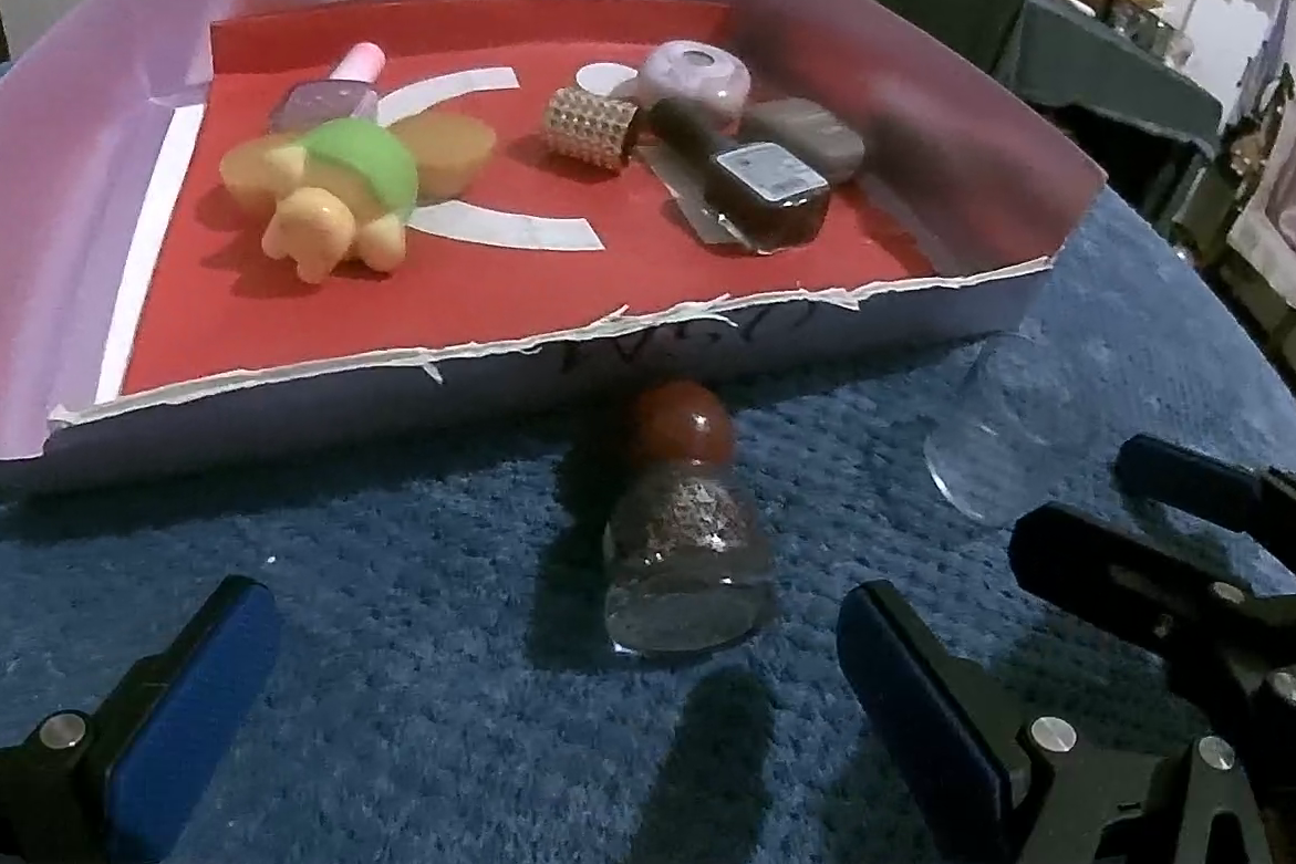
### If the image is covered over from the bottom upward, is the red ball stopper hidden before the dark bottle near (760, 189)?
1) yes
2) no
1

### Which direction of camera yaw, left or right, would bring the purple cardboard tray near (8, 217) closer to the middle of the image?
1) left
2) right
1

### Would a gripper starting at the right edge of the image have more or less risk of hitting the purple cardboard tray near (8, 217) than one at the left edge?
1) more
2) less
2

